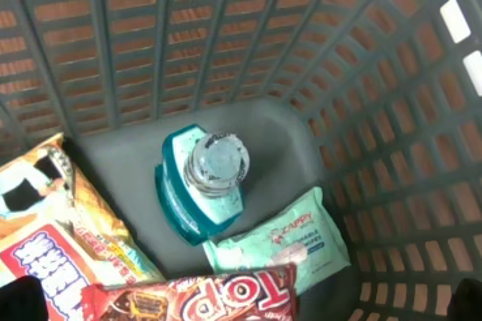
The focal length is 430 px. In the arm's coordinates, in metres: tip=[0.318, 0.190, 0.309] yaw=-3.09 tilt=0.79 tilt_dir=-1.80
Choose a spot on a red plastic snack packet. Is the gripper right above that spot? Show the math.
Red plastic snack packet: pixel (173, 309)
Where the gripper would land: (153, 285)
Error right in the image ≈ 0.016 m
Error up in the image ≈ -0.018 m
Image right, in the arm's axes = (cos(yaw), sin(yaw)) = (cos(-3.09), sin(-3.09)) = (-0.999, -0.052)
Image up, in the arm's axes = (-sin(yaw), cos(yaw)) = (0.052, -0.999)
Move = error right × image right + error up × image up = 0.016 × (-0.999, -0.052) + (-0.018) × (0.052, -0.999) = (-0.017, 0.017) m
Goal = tip + move = (0.318, 0.190) + (-0.017, 0.017) = (0.301, 0.207) m
Distance to move = √((-0.017)² + 0.017²) = 0.024 m
Lined up (within 0.02 m)? 0.024 ≥ 0.02, so no
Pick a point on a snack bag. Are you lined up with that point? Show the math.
Snack bag: pixel (298, 238)
Where the gripper would land: (153, 285)
Error right in the image ≈ 0.126 m
Error up in the image ≈ 0.042 m
Image right, in the arm's axes = (cos(yaw), sin(yaw)) = (cos(-3.09), sin(-3.09)) = (-0.999, -0.052)
Image up, in the arm's axes = (-sin(yaw), cos(yaw)) = (0.052, -0.999)
Move = error right × image right + error up × image up = 0.126 × (-0.999, -0.052) + 0.042 × (0.052, -0.999) = (-0.124, -0.049) m
Goal = tip + move = (0.318, 0.190) + (-0.124, -0.049) = (0.194, 0.141) m
Distance to move = √((-0.124)² + (-0.049)²) = 0.133 m
Lined up (within 0.02 m)? 0.133 ≥ 0.02, so no
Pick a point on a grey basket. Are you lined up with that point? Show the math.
Grey basket: pixel (365, 41)
Where the gripper would land: (153, 285)
Error right in the image ≈ 0.135 m
Error up in the image ≈ 0.176 m
Image right, in the arm's axes = (cos(yaw), sin(yaw)) = (cos(-3.09), sin(-3.09)) = (-0.999, -0.052)
Image up, in the arm's axes = (-sin(yaw), cos(yaw)) = (0.052, -0.999)
Move = error right × image right + error up × image up = 0.135 × (-0.999, -0.052) + 0.176 × (0.052, -0.999) = (-0.126, -0.183) m
Goal = tip + move = (0.318, 0.190) + (-0.126, -0.183) = (0.192, 0.007) m
Distance to move = √((-0.126)² + (-0.183)²) = 0.222 m
Lined up (within 0.02 m)? 0.222 ≥ 0.02, so no
